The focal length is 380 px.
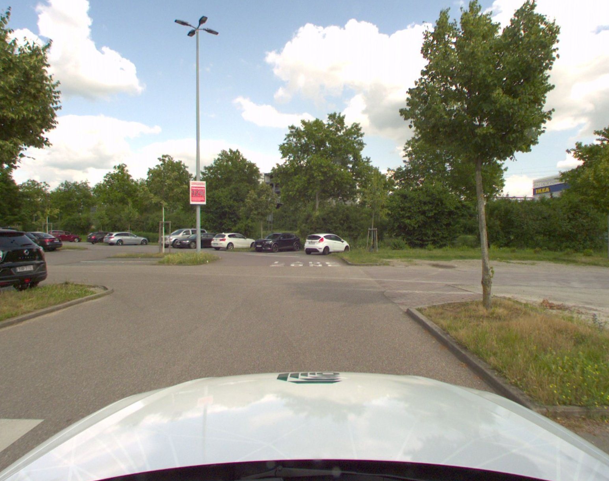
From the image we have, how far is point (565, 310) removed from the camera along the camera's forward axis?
6.93 m

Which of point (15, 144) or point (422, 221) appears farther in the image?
point (422, 221)

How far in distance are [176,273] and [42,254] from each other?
4284mm

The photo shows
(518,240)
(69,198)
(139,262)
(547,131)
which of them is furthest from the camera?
(69,198)

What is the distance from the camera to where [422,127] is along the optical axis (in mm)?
6867

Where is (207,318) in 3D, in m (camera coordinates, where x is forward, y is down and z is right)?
(6.66, 1.33, -1.68)

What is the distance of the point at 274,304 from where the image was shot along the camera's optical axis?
7724 millimetres

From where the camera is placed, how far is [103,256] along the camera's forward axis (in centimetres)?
2307

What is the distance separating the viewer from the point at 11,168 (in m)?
6.77

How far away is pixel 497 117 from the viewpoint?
18.9 feet

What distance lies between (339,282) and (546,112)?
657 cm

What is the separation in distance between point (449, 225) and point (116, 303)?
1103 inches

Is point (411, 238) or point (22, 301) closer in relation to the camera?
point (22, 301)

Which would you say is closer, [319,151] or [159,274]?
[159,274]

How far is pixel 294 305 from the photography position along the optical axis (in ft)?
24.9

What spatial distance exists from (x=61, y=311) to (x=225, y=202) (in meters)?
35.3

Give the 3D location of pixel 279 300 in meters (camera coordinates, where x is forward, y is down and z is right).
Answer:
(8.14, 1.25, -0.53)

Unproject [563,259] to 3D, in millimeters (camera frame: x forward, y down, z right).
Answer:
(19984, 942, 13537)

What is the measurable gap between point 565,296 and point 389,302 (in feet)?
13.4

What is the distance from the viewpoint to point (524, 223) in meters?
26.6

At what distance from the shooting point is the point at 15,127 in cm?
642

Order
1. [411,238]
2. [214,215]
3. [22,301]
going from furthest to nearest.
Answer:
[214,215] → [411,238] → [22,301]

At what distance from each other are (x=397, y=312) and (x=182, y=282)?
6685mm
